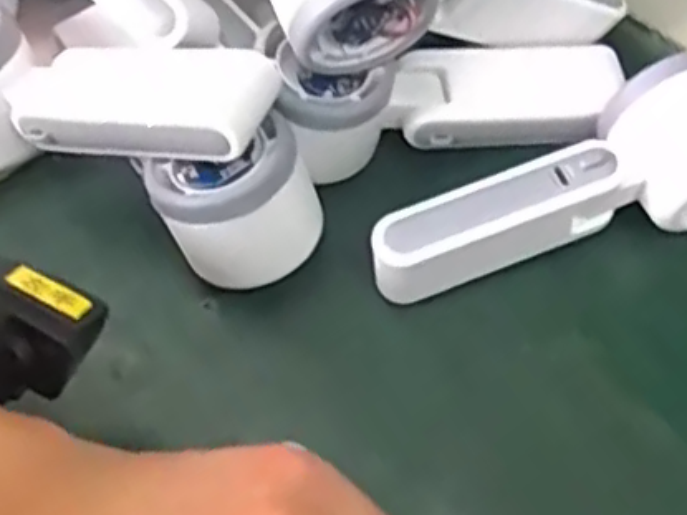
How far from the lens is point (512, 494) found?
35.2 cm

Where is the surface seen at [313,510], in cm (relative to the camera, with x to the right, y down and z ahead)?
(-0.8, 6.6, 24.6)

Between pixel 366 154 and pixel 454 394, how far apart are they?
11.0 cm

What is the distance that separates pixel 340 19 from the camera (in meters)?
0.35

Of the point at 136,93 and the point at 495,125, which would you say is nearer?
the point at 136,93

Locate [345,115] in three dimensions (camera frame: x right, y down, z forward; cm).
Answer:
(0.1, -5.6, 36.8)

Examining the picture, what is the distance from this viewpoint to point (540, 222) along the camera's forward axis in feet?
1.19

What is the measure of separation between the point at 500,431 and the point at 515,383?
0.02 m

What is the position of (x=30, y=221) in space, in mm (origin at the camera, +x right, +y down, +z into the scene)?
(-137, -16, 416)

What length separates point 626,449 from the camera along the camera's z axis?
353mm

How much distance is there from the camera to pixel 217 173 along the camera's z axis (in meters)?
0.35

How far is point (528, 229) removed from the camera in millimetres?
362

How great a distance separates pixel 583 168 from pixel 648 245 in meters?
0.06

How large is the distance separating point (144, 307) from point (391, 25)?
0.15 metres

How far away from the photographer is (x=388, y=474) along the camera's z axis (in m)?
0.36

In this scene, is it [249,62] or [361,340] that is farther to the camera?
[361,340]

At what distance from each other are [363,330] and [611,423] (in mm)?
103

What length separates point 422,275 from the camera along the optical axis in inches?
14.18

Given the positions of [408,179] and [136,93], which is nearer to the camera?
[136,93]

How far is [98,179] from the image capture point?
0.43 meters
